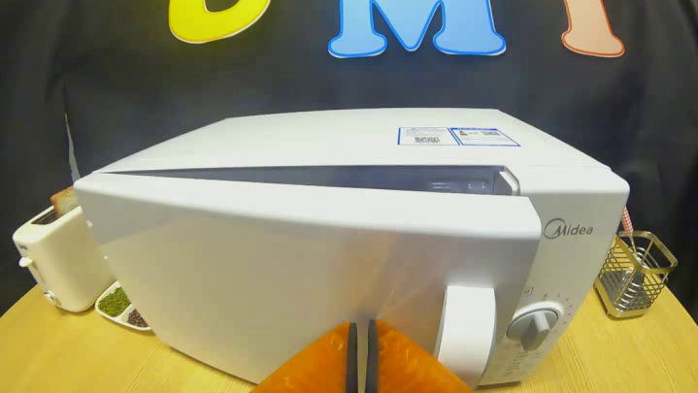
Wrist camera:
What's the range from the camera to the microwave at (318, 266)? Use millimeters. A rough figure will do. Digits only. 130
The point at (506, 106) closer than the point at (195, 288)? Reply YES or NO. NO
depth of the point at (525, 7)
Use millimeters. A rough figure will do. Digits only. 430
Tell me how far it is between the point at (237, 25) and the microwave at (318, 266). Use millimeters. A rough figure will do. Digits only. 653
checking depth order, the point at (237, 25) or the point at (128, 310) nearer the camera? point at (128, 310)
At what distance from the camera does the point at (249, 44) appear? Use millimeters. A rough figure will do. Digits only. 564
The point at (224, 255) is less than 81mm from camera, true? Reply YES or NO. NO
